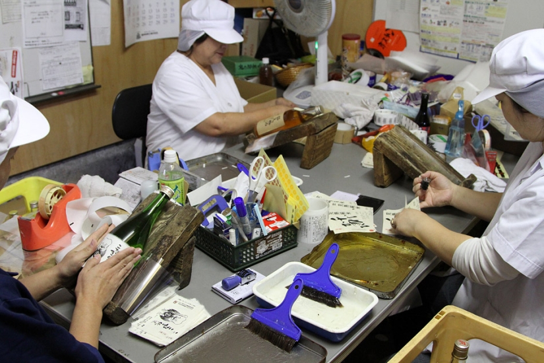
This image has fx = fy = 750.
Find the depth of the black plastic basket @ x=246, y=249. Use m.
1.77
how far away is the black plastic basket @ x=246, y=249 from the white plastic tray @ x=315, y=309
Use m.
0.23
Camera distance of the white plastic tray @ x=315, y=309? Use m.
1.64
